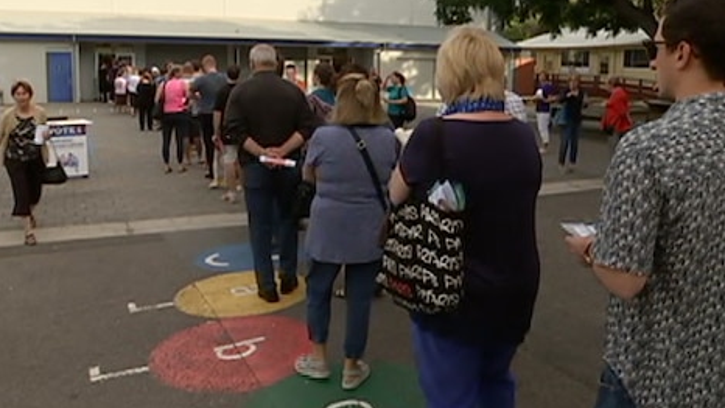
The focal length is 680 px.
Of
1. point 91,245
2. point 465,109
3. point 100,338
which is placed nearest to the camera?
point 465,109

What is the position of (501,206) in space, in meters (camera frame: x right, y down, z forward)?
(0.47, 0.00, 2.29)

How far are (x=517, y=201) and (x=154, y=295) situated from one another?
365 cm

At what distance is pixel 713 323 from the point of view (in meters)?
1.53

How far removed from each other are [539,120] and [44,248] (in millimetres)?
9965

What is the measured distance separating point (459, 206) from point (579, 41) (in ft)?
138

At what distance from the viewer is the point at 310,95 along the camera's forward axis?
21.8ft

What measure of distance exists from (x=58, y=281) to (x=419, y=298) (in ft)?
13.4

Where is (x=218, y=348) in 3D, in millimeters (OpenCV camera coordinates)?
(-882, 874, 4263)

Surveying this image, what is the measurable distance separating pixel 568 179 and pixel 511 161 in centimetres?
889

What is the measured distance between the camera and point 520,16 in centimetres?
1878

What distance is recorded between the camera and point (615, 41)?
37.0 meters

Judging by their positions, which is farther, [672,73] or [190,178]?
[190,178]

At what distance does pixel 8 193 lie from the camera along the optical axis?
8859mm

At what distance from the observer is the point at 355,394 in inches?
145

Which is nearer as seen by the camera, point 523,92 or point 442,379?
point 442,379

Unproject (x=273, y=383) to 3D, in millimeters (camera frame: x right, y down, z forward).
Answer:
(-486, 970, 3796)

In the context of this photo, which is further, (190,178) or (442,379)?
(190,178)

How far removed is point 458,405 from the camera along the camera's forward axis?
2486 millimetres

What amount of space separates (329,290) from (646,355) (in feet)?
7.53

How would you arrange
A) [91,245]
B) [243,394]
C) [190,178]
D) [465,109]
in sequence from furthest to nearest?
[190,178], [91,245], [243,394], [465,109]

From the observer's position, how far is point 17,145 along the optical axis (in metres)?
6.29

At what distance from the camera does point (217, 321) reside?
4676mm
